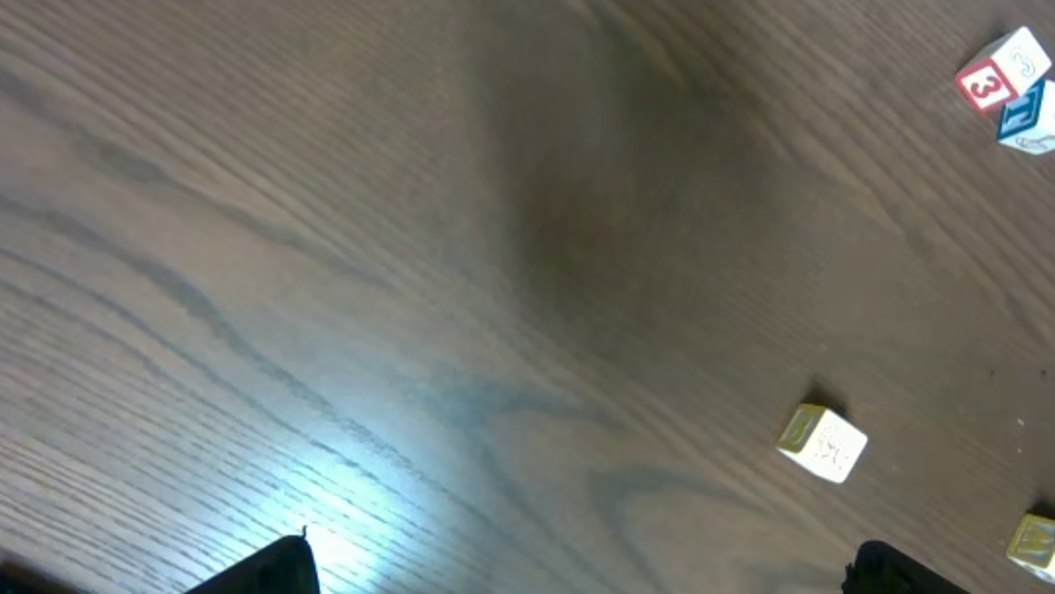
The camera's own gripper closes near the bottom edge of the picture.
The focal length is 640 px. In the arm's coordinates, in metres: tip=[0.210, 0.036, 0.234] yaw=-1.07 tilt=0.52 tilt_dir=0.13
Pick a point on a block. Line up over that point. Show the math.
Block: pixel (820, 442)
Where the gripper would land: (485, 422)
Offset right in the image ≈ 0.176 m
Offset up in the image ≈ -0.008 m
Image right, in the arm's axes = (cos(yaw), sin(yaw)) = (cos(-1.07), sin(-1.07)) = (0.480, -0.877)
Image up, in the arm's axes = (-sin(yaw), cos(yaw)) = (0.877, 0.480)
Move = offset right * image right + offset up * image up = 0.176 * (0.480, -0.877) + (-0.008) * (0.877, 0.480) = (0.077, -0.158) m
Target = tip + move = (0.210, 0.036) + (0.077, -0.158) = (0.287, -0.122) m
Length of the move = sqrt(0.077^2 + (-0.158)^2) = 0.176 m
Lined up before the move (within 0.02 m)? 0.176 >= 0.02, so no
